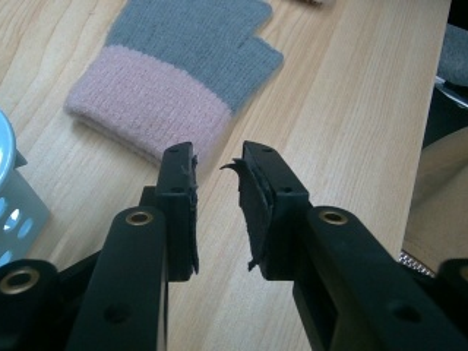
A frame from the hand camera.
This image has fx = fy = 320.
approx. length of the pink cuff at <136, 98>	81 mm
